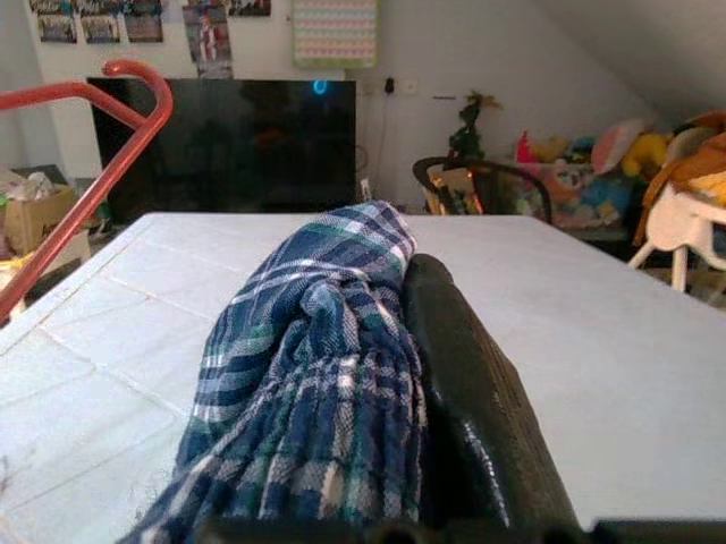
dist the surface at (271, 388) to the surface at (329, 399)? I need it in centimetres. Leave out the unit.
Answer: 1.1
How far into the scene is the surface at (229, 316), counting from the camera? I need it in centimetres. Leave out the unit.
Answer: 8.3
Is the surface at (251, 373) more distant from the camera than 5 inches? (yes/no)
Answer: no
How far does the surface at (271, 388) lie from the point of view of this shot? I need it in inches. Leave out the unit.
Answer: 2.7
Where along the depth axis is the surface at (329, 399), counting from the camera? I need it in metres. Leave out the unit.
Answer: 0.063
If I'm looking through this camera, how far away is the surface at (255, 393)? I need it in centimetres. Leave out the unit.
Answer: 7.2
